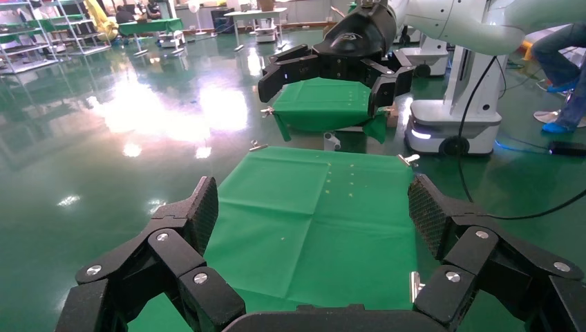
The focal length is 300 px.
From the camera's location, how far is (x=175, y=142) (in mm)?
2782

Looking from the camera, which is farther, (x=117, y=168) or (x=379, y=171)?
(x=117, y=168)

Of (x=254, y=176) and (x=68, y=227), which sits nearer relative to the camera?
(x=254, y=176)

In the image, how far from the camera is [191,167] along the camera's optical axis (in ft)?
7.980

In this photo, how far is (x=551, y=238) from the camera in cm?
151.2

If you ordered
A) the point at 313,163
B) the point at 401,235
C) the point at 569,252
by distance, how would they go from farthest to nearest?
1. the point at 569,252
2. the point at 313,163
3. the point at 401,235

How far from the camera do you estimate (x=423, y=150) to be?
2.272 metres

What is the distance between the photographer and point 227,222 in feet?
2.653

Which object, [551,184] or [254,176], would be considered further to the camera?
[551,184]

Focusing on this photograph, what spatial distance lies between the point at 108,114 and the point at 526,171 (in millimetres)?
3924

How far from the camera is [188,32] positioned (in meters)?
6.773

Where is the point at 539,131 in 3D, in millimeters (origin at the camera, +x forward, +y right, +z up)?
(2550, 2103, 331)

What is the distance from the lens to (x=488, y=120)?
6.510 feet

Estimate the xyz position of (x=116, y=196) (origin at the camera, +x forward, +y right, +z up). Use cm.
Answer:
(214.3, -127.2, -19.4)

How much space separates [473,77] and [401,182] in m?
1.385

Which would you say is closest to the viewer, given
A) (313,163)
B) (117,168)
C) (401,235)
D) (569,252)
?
(401,235)

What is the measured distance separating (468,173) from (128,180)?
97.32 inches

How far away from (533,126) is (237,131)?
8.777 ft

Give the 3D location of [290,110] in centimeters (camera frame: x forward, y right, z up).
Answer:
(153.2, -1.6, 30.2)

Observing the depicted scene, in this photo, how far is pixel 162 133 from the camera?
9.645 feet

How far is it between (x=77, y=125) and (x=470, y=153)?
3686 millimetres

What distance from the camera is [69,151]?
267.4cm

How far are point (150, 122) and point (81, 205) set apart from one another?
51.53 inches
